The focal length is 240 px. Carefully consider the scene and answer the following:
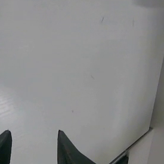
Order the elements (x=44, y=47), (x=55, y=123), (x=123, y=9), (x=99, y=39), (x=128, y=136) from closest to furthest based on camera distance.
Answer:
(x=44, y=47) < (x=55, y=123) < (x=99, y=39) < (x=123, y=9) < (x=128, y=136)

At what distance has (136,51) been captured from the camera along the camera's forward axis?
1.827 feet

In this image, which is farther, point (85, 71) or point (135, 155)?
point (135, 155)

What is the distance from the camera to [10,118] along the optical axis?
0.283m

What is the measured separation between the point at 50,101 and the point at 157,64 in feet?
1.435

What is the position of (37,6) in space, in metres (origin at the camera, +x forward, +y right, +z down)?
(0.284, -0.054, -0.090)

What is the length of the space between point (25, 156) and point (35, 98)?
8.7 cm

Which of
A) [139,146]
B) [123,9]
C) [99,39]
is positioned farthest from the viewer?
[139,146]

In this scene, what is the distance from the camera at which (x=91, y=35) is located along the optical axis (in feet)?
1.291

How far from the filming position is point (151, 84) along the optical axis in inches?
27.30

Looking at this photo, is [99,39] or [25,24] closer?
[25,24]

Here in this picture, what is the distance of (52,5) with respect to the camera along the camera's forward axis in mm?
305

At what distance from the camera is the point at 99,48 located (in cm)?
42.2

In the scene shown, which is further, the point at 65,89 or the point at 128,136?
the point at 128,136

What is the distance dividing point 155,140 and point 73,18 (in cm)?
60.7

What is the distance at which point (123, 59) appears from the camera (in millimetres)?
510

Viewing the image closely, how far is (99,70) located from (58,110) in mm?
119

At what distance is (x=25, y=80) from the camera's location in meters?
0.292

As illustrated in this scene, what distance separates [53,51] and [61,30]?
1.21 inches

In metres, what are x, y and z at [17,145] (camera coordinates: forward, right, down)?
(0.303, -0.087, 0.085)

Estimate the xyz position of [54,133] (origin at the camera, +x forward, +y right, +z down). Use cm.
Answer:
(36.7, -4.4, 8.2)

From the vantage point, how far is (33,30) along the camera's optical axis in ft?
0.938

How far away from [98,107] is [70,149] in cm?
36.0
